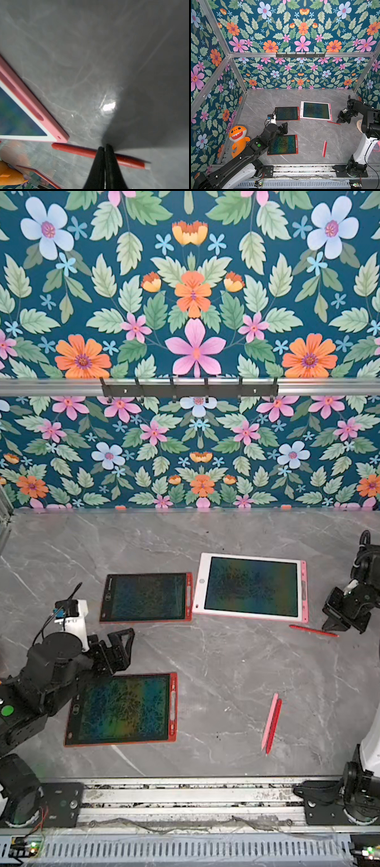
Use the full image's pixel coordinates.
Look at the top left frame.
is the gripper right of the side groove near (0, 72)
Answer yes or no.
Yes.

